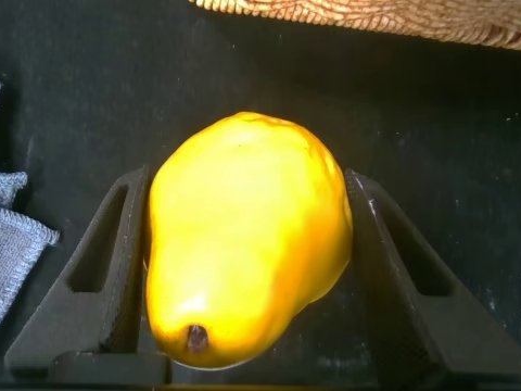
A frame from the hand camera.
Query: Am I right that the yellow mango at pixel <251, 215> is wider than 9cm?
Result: no
